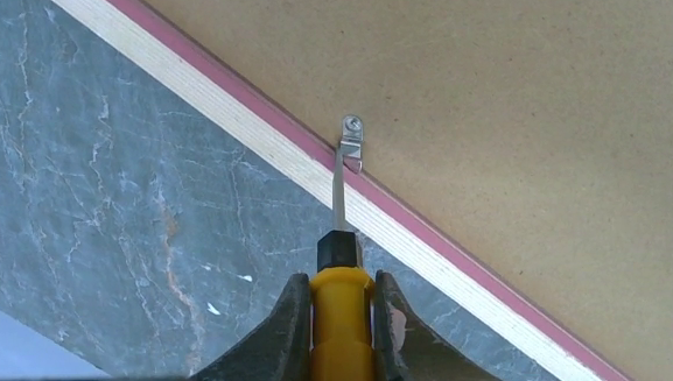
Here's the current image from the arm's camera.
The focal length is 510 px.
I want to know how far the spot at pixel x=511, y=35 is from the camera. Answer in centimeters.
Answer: The depth is 14.3cm.
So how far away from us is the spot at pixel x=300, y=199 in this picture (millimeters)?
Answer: It's 224mm away.
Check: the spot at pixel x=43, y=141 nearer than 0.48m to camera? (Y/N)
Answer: Y
